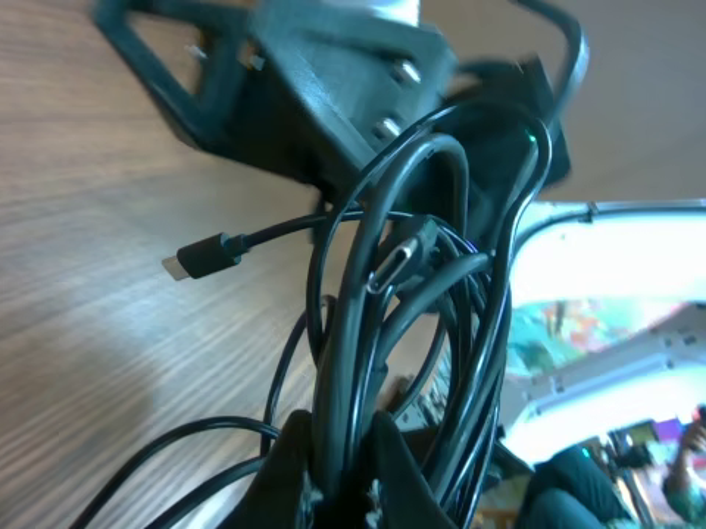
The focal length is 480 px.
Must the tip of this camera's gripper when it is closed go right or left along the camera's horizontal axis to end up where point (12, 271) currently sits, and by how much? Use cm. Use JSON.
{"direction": "left", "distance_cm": 20.3}

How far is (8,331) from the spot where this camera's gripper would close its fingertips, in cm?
26.1

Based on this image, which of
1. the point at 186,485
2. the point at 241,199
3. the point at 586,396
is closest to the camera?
the point at 186,485

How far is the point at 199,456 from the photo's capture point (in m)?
0.347

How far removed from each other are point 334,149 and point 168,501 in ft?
0.917

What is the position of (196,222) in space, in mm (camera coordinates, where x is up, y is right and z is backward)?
(38, -142, -430)

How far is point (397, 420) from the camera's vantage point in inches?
22.23

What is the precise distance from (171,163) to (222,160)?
70 mm

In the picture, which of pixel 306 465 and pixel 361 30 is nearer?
pixel 306 465

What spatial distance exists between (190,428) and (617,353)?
34.2 cm

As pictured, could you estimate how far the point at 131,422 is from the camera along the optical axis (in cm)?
31.2

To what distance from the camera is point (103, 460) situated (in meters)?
0.288

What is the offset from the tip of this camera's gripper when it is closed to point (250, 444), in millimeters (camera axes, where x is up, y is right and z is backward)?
(-116, -82, -298)

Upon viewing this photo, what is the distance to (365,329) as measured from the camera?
0.093m

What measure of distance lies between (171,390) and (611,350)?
35.2 centimetres

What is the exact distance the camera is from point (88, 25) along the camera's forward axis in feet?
1.317

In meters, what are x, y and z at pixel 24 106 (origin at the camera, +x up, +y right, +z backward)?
(0.111, -0.230, -0.325)

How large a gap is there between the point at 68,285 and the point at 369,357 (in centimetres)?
28.9

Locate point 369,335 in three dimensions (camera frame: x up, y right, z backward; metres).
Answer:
(-0.014, 0.003, -0.093)

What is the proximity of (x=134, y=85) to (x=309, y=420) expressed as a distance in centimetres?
42.9

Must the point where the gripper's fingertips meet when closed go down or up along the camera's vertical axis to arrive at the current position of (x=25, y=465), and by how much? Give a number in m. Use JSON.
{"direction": "down", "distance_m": 0.075}

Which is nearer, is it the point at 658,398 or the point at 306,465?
the point at 306,465

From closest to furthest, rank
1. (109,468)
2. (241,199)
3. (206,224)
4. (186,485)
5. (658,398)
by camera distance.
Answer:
(109,468), (186,485), (658,398), (206,224), (241,199)

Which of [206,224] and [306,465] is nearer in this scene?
[306,465]

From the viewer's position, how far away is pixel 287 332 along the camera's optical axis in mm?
483

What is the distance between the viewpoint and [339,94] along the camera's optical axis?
6.05 inches

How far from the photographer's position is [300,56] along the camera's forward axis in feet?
0.466
